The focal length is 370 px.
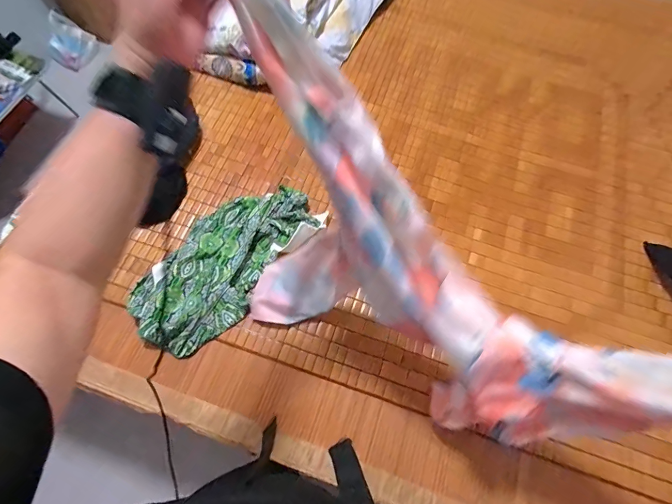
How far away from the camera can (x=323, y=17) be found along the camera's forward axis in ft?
3.306

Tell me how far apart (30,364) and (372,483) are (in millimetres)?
612

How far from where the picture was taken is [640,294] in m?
0.825

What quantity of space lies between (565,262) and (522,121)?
16.66 inches

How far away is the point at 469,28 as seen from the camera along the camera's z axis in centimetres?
116.6

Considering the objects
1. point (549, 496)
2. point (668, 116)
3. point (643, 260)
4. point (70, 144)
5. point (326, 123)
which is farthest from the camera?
point (668, 116)

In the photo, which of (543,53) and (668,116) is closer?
(668,116)

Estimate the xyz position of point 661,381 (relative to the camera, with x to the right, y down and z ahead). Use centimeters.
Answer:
(36.6, 14.6, 41.2)

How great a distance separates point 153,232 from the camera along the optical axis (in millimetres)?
843

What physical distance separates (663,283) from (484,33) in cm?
87.7

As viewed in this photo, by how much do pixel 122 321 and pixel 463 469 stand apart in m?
0.713

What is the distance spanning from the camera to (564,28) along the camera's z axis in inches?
48.21

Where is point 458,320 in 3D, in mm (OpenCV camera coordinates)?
(178, 99, 532)

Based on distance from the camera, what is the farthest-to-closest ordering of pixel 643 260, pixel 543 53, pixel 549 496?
1. pixel 543 53
2. pixel 643 260
3. pixel 549 496

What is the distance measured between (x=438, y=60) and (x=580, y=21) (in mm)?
595

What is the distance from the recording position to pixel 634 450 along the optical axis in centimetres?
69.7

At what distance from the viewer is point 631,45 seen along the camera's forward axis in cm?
120.3

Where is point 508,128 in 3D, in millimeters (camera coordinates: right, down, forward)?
(477, -342, 1014)

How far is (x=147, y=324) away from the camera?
0.723 metres

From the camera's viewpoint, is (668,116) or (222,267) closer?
(222,267)

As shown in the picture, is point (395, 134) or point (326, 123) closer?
point (326, 123)

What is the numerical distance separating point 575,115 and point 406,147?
19.92 inches

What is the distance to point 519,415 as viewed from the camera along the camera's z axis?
1.660 ft
